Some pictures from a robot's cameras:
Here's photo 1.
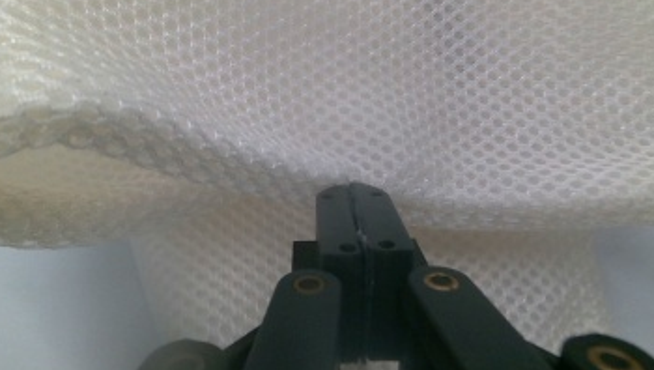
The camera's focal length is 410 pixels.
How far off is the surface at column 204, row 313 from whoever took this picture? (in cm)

12.2

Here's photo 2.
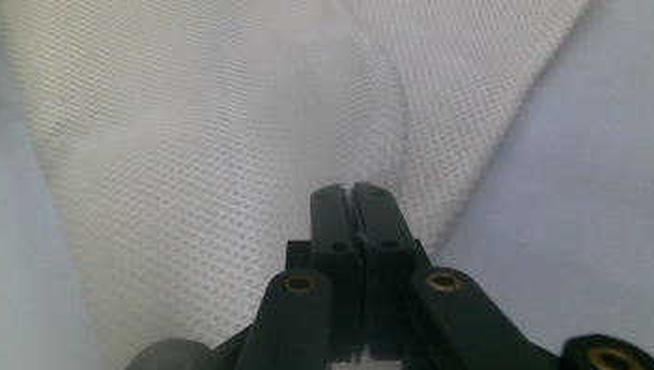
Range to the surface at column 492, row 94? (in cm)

20.4

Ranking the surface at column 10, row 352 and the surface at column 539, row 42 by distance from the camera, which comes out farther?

surface at column 539, row 42

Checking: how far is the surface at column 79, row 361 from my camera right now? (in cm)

14.9

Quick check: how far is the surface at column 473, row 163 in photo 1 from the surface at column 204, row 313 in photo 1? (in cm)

10.5

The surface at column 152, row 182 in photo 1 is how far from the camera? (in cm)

13.4

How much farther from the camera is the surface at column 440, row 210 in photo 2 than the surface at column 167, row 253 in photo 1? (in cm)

3.1

